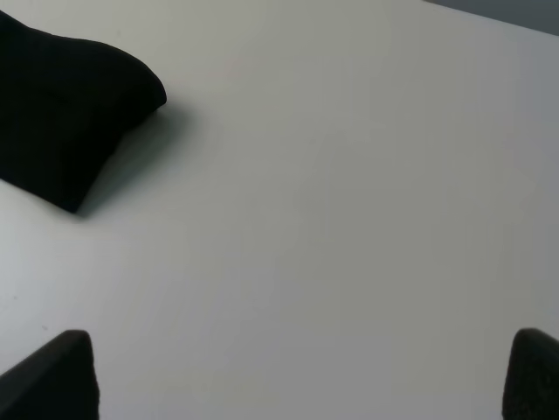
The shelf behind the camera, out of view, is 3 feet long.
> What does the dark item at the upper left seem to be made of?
Some kind of fabric
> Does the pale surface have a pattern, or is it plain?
Plain and smooth
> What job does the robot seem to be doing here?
It seems to be getting ready to handle the black item on the table, though it isn't holding it yet.
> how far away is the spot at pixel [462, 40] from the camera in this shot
52.9 cm
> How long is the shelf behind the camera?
The shelf behind the camera is 3 feet long.
